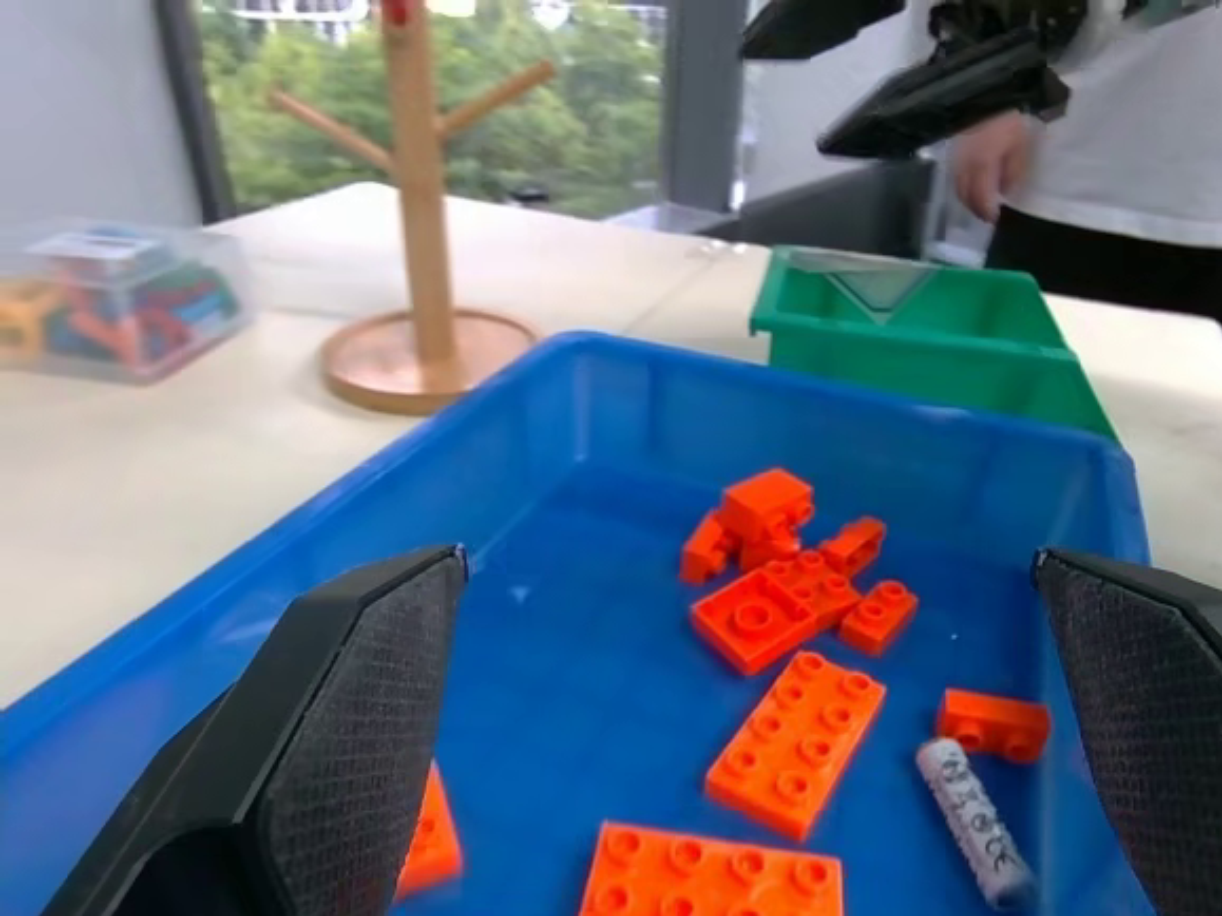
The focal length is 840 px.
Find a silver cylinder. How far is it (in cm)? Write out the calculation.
Pixel: (974, 819)
Edge pixels: (933, 738), (1015, 901)
Apparent size = √((1015 - 933)² + (901 - 738)²) = 182 px
Real size ≈ 4.7 cm
Distance from the camera = focal length · real size / apparent size = 840 · 4.7 / 182 = 21.7 cm
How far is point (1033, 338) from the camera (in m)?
0.45
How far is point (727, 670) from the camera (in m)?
0.28
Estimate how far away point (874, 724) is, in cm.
25.8
